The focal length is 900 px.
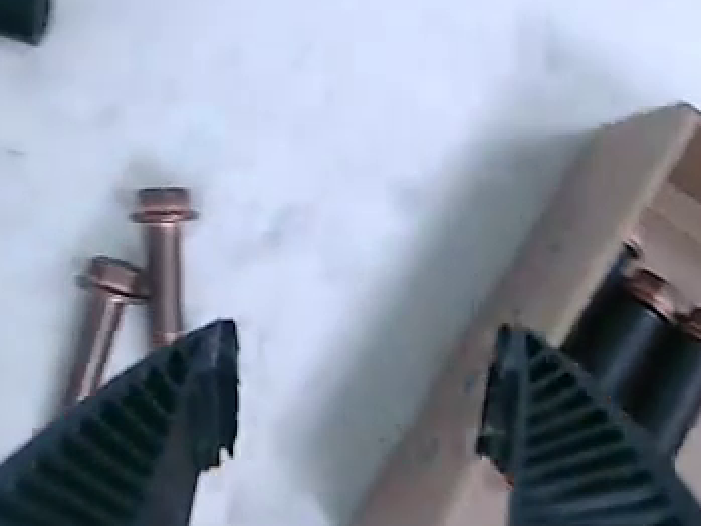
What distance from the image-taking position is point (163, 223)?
0.811 feet

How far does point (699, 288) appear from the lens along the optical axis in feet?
0.933

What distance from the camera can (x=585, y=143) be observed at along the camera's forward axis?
0.278m

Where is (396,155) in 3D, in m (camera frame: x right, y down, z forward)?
(0.014, -0.032, 0.269)

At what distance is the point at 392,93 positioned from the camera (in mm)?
268

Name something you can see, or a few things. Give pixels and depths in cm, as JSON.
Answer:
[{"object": "bolts", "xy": [103, 320], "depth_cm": 24.7}, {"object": "box", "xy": [551, 247], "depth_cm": 25.4}]

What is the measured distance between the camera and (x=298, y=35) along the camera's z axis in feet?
0.863

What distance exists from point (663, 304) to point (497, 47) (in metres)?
0.089

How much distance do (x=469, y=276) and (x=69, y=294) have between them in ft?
0.384

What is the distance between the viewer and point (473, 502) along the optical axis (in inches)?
10.90

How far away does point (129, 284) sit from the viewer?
245mm

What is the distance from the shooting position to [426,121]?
270mm

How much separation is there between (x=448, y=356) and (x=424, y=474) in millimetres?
43

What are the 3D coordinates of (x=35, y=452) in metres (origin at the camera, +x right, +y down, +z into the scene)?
(-0.034, 0.020, 0.098)

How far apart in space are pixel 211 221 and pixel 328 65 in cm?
5.8
